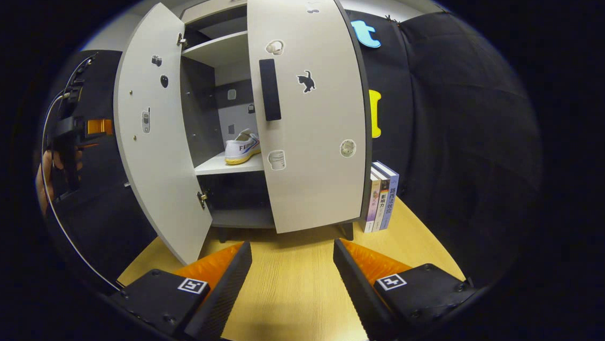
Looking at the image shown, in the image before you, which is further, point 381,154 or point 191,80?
point 381,154

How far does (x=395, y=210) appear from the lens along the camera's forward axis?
0.678m

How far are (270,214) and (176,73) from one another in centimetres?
58.4

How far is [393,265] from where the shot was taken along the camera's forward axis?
0.085 m

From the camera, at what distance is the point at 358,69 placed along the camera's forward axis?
12.70 inches

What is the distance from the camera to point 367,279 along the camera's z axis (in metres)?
0.076

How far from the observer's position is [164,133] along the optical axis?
0.994 feet

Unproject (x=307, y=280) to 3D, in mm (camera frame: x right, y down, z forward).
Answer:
(21, 357, 395)

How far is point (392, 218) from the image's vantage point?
63.0 centimetres

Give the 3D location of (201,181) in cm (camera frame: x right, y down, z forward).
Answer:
(-31.7, 4.2, 46.9)

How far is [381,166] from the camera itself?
0.582 meters

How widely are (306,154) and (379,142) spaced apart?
0.684m

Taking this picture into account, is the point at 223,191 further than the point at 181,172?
Yes

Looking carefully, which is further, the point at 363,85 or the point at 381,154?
the point at 381,154

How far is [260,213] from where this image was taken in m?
0.548

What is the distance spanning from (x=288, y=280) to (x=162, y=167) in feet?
1.561

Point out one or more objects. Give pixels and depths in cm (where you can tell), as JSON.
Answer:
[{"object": "shelf", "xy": [226, 165], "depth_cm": 45.3}, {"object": "cabinet", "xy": [212, 43]}]

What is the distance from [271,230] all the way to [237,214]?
6.69 inches
